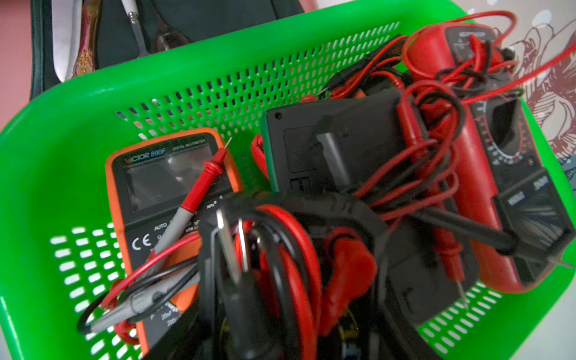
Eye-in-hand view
I'd like to know the vertical offset, gripper frame, from my fingers' line to the multimeter @ 154,170. [m]
0.030 meters up
how much to move the arm left or right and up or down so it lines up with the bright green basket @ 213,83
[m]
0.055 meters to the left / 0.080 meters up
If the gripper moves 0.1 meters in the direction it points, is it still short of the multimeter @ 154,170, or not? Write 1 for yes and 0 for no.
0
What forward advance puts the fingertips level with the bright green basket @ 213,83? [m]
0.093 meters
What left-right shift would put the TCP in line with the multimeter @ 154,170? [m]
0.093 meters to the left
